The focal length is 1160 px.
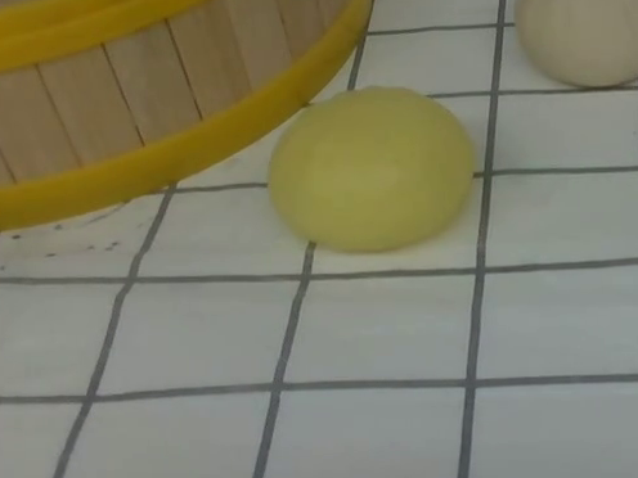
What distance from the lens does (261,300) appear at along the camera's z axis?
329 millimetres

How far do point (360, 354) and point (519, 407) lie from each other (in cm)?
4.7

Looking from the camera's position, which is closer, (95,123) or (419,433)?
(419,433)

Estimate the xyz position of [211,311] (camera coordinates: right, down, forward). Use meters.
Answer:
(-0.029, 0.020, 0.330)

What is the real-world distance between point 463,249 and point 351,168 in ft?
0.128

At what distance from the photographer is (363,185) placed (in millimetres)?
317

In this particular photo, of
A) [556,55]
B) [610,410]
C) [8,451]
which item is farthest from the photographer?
[556,55]

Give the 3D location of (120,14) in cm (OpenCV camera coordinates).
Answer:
(-5.3, -6.2, 33.6)

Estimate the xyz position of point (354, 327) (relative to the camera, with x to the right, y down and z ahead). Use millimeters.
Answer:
(9, 24, 314)

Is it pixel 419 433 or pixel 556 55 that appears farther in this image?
pixel 556 55

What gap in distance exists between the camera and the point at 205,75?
14.25 inches

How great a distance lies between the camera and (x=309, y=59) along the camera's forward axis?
1.276 ft

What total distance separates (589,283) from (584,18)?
9.5 centimetres

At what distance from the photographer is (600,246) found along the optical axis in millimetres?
315

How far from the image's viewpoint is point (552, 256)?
316mm

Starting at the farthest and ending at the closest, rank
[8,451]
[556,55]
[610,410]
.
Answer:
[556,55] → [8,451] → [610,410]

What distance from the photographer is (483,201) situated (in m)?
0.340

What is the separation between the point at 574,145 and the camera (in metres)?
0.348

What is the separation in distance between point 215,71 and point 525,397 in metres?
0.145

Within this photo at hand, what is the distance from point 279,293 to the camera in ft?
1.077

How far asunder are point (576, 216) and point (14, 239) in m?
0.172

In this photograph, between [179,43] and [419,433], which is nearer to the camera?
[419,433]

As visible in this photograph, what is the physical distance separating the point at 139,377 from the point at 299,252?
0.056 metres
